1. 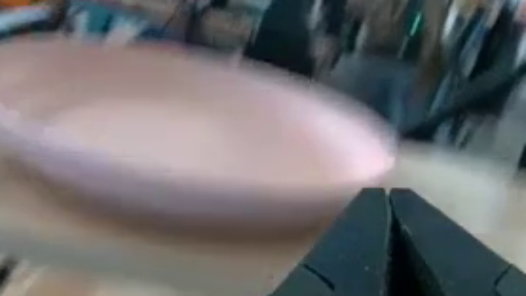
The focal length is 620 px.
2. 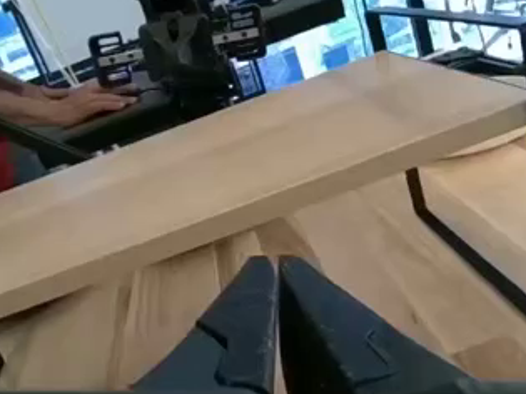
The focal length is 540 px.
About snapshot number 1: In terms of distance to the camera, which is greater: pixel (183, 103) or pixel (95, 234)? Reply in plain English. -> Pixel (183, 103) is further away.
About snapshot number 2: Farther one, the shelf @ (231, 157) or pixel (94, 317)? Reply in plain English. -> The farther one is pixel (94, 317).
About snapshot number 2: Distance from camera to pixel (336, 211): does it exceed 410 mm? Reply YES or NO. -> YES
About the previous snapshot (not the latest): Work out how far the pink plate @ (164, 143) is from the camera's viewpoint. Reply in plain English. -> It's about 312 mm away.
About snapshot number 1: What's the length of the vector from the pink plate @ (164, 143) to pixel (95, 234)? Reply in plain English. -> It's about 96 mm.
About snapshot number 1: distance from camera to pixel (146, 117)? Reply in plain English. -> Estimated at 328 mm.
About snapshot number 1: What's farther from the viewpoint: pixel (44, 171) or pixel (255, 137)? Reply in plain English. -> Pixel (255, 137) is more distant.
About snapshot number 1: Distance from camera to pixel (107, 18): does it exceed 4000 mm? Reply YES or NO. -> NO
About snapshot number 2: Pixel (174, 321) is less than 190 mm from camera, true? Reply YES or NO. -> NO
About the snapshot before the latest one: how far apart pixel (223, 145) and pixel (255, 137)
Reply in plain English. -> approx 23 mm
